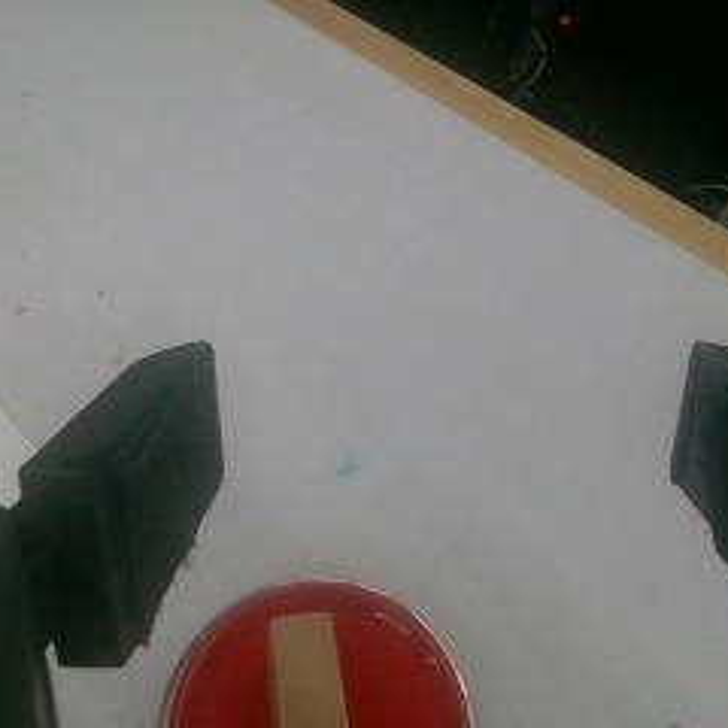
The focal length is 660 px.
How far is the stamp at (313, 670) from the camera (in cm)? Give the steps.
True size ≈ 1.6 cm
Opposite edges: (271, 670), (341, 670)
Size in pixels = 341 − 271 = 70 px
Depth = focal length × true size ÷ size in pixels = 660 × 1.6 ÷ 70 = 15.1 cm
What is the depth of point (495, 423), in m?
0.26
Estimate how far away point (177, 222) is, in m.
0.30
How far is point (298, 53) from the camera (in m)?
0.46
